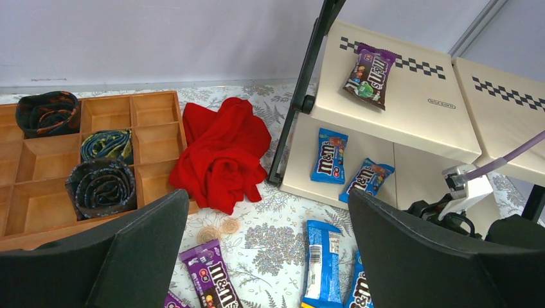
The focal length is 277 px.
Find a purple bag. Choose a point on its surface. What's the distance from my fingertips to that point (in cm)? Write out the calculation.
Where the fingertips would meet: pixel (269, 191), depth ≈ 14.9 cm
Purple bag: pixel (211, 276), depth ≈ 41.1 cm
Forward = object depth - fingertip depth = 41.1 - 14.9 = 26.2 cm
Right of the fingertips ≈ -9.2 cm
Down from the fingertips ≈ 16.0 cm
Straight-line distance = √(forward² + right² + down²) = √(26.2² + (-9.2)² + 16.0²) = 32.0 cm
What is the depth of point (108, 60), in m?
0.58
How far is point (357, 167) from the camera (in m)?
0.57
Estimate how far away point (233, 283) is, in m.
0.43
